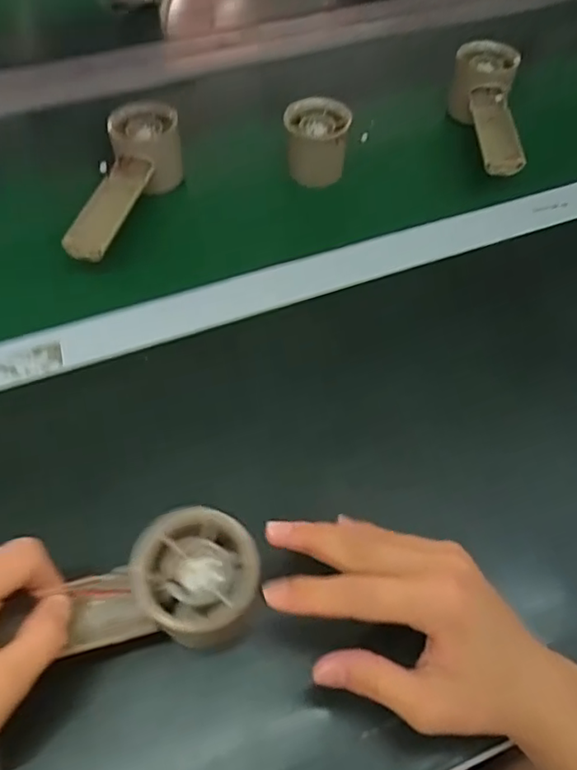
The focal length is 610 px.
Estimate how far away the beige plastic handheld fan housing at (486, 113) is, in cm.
55.6
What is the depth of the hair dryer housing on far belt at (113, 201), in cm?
49.2
